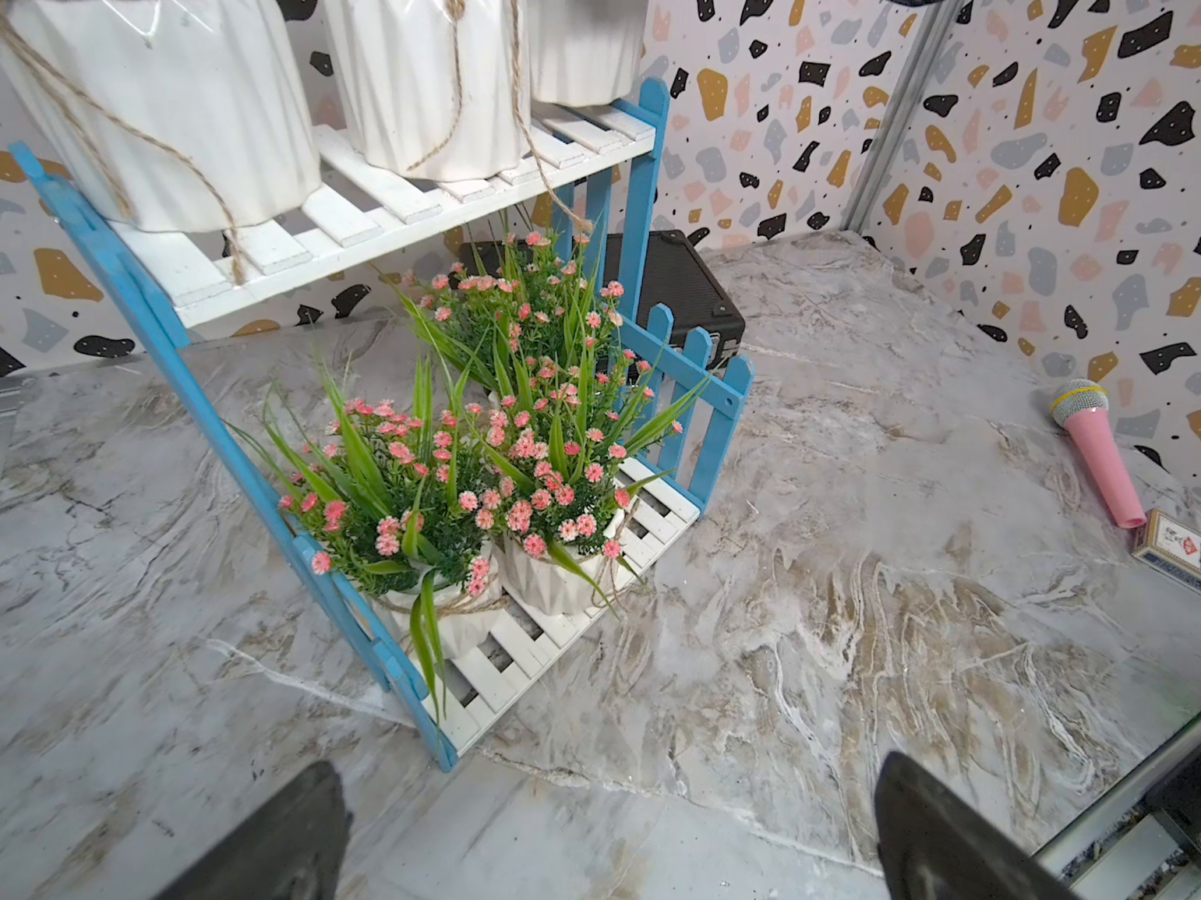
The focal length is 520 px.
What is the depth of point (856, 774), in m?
0.375
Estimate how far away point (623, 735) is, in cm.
37.4
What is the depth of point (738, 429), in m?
0.570
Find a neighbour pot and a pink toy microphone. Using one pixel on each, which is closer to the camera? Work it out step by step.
Neighbour pot: pixel (189, 69), depth: about 17.4 cm
Pink toy microphone: pixel (1078, 411), depth: about 60.4 cm
Compare the depths: 17.4 < 60.4
Closer: neighbour pot
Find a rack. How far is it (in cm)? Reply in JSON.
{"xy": [174, 290], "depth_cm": 18.5}
